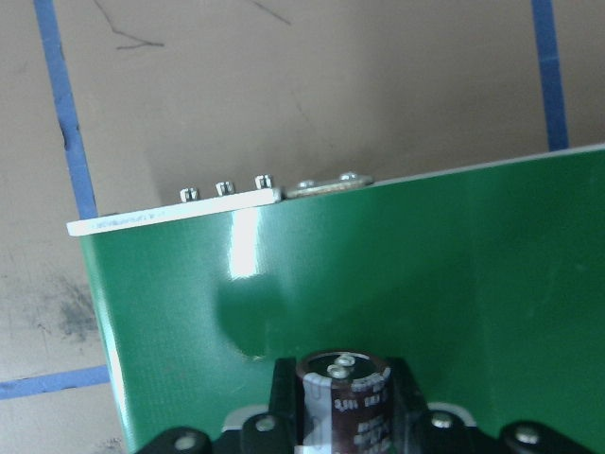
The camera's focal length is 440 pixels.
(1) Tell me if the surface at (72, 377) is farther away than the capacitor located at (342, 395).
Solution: yep
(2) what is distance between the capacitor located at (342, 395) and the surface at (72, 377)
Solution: Between the capacitor located at (342, 395) and the surface at (72, 377), the distance is 0.182 m.
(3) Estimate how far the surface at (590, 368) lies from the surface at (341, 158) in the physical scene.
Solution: The real-world distance between the surface at (341, 158) and the surface at (590, 368) is approximately 0.138 m.
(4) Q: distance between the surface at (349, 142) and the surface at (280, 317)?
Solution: The distance from the surface at (349, 142) to the surface at (280, 317) is 0.102 m.
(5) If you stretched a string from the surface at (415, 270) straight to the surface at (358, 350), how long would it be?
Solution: The surface at (358, 350) lies at a distance from the surface at (415, 270) of about 0.035 m.
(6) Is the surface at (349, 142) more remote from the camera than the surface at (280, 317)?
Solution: yep
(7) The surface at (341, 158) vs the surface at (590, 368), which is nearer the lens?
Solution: Depth-wise, of the surface at (341, 158) and the surface at (590, 368), the nearer is the surface at (590, 368).
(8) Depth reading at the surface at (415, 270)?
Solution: Along the camera's viewing axis, the surface at (415, 270) is 0.158 m out.
